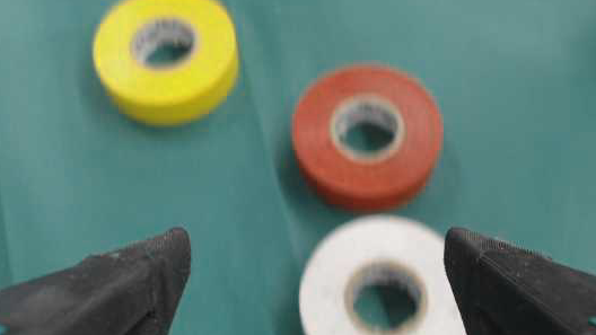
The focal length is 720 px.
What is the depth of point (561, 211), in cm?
35.3
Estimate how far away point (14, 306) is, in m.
0.107
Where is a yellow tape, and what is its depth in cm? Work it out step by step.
Pixel: (177, 16)
Edge pixels: (100, 77), (233, 32)
Size in pixels = √((233 − 100)² + (77 − 32)²) = 140 px
Real size ≈ 7.4 cm
Depth = focal length × real size ÷ size in pixels = 720 × 7.4 ÷ 140 = 38.1 cm
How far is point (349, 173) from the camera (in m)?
0.343
